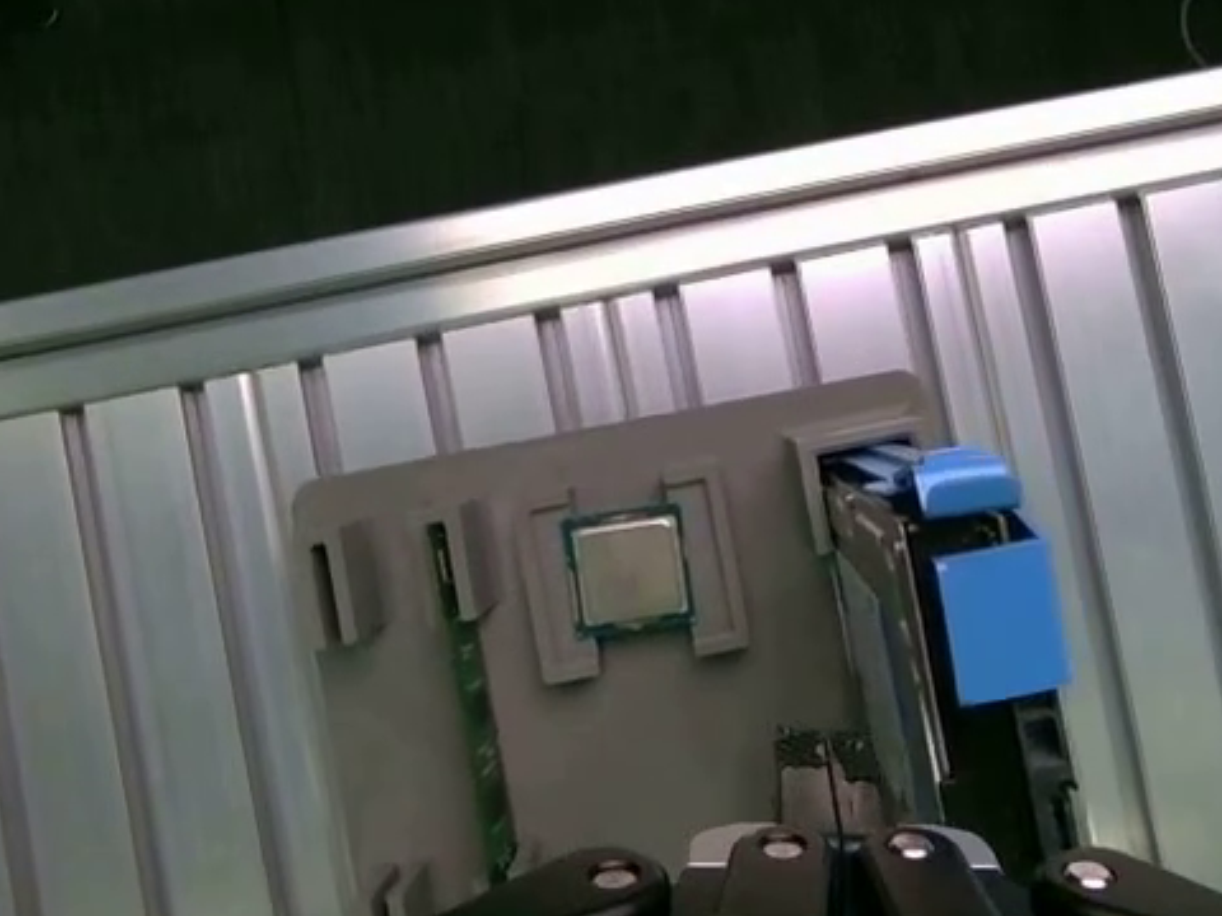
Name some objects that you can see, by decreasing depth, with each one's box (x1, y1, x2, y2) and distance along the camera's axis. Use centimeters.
1. silver CPU chip: [565, 506, 692, 636]; 30.7 cm
2. green RAM stick: [428, 524, 517, 883]; 29.9 cm

